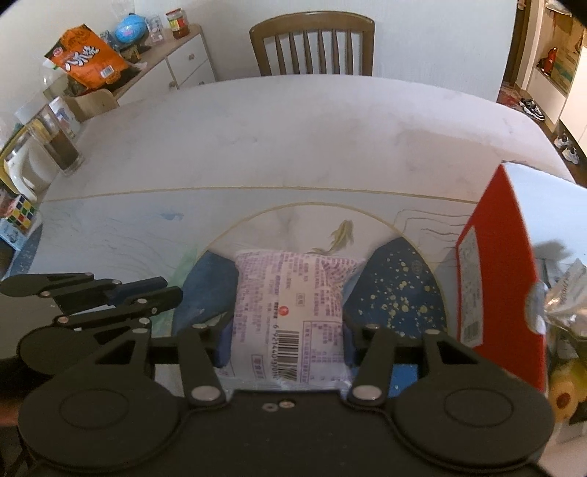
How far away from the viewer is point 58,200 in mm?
390

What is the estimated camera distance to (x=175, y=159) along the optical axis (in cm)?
36.2

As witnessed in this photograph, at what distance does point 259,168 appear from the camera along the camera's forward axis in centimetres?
32.0

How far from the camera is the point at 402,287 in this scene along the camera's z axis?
222 millimetres

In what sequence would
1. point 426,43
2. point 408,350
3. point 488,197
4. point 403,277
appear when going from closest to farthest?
point 408,350 → point 488,197 → point 403,277 → point 426,43

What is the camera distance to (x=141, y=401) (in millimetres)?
48

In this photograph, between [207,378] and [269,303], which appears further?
[269,303]

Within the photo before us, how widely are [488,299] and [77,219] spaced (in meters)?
0.521

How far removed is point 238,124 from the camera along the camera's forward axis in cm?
37.9

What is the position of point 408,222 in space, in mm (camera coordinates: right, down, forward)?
(121, -29, 254)

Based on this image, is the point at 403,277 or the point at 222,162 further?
the point at 222,162

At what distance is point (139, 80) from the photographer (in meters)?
0.606

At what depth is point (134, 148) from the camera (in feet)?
1.335

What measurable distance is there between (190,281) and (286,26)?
37.96 inches

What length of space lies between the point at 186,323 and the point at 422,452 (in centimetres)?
22.8

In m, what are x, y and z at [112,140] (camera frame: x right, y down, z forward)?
(-0.362, -0.229, 0.449)

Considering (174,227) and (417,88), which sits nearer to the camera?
(174,227)

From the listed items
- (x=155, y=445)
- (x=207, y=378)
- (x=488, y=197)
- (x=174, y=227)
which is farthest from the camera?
(x=174, y=227)

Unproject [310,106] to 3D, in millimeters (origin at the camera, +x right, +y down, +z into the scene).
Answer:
(35, -221, 378)

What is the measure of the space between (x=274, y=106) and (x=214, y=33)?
0.867m

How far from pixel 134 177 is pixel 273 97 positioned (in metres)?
0.260

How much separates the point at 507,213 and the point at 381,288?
124mm

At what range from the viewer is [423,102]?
35.8 cm
